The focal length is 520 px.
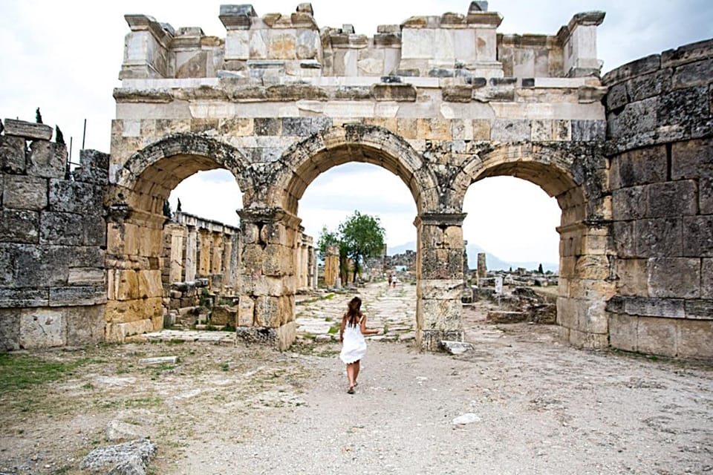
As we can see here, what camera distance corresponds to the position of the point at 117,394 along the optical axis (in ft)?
19.6

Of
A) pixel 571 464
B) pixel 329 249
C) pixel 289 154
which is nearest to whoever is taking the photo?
pixel 571 464

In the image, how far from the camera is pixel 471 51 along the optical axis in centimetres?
952

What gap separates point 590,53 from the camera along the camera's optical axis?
30.7 feet

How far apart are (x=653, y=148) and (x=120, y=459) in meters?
8.69

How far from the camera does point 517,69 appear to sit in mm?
10156

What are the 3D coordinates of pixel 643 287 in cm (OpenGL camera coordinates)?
(471, -82, -856)

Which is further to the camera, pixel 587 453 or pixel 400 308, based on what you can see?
pixel 400 308

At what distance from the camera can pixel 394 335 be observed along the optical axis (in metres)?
10.9

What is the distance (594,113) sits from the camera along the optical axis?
30.4 feet

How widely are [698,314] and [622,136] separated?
313cm

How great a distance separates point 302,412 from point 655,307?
611cm

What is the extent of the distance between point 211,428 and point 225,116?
20.0 feet

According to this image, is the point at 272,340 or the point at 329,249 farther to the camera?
the point at 329,249

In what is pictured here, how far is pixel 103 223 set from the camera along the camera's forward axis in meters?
9.38

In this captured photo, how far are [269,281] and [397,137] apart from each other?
11.0 ft

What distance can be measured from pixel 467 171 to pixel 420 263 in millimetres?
1792

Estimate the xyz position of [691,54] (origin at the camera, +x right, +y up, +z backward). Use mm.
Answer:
(5340, 2915, -8305)

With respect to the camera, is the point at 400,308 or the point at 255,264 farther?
the point at 400,308

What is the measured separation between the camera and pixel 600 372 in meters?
7.27

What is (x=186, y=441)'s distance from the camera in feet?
14.7

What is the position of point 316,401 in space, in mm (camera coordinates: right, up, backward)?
(-459, -1858, -5918)

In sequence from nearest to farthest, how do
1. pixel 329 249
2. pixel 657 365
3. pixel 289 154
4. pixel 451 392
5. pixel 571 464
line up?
pixel 571 464 → pixel 451 392 → pixel 657 365 → pixel 289 154 → pixel 329 249
